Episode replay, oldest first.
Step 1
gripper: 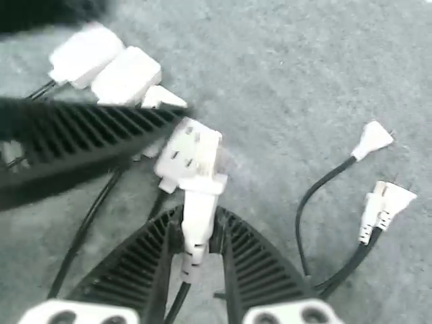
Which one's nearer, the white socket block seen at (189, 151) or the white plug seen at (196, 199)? The white plug
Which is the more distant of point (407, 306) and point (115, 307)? Point (407, 306)
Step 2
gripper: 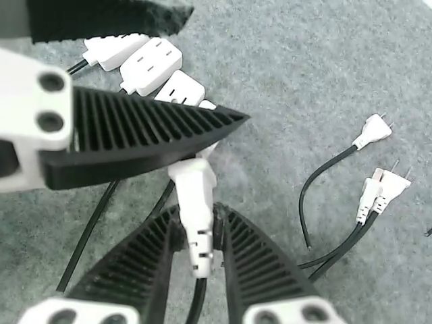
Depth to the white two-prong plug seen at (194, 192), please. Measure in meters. 0.118m
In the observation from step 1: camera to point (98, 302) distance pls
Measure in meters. 0.075m
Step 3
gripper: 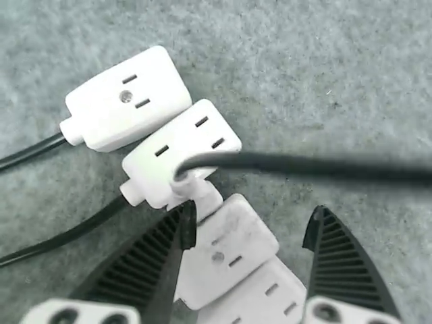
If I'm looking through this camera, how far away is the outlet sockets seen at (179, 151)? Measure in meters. 0.132m
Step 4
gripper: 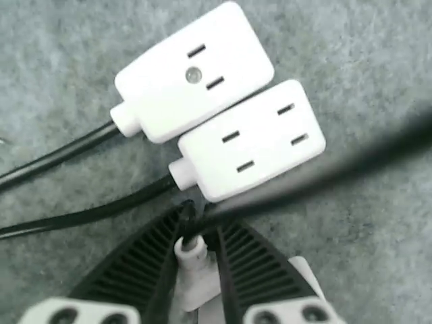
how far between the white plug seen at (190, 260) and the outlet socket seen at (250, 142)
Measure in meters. 0.046m
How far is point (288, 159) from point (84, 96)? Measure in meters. 0.079m
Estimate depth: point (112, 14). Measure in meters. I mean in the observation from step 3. 0.151m
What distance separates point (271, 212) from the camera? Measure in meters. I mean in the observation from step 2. 0.249m
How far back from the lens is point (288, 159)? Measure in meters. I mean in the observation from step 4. 0.108m
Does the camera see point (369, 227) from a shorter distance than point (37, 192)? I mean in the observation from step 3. No
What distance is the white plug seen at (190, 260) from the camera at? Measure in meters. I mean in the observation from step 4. 0.106m
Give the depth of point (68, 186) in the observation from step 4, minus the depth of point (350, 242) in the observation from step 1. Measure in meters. -0.123m
